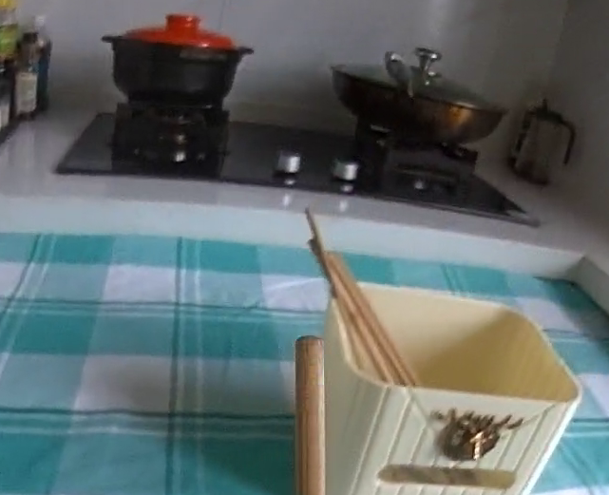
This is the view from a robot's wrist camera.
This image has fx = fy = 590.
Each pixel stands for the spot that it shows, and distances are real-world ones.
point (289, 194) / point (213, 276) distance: 19.6 cm.
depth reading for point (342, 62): 126.1 cm.
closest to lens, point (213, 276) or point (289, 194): Point (213, 276).
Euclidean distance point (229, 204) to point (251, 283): 12.4 cm.
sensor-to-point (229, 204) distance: 73.8 cm.
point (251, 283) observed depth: 66.7 cm.
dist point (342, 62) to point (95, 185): 71.2 cm.
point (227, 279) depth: 66.6 cm.
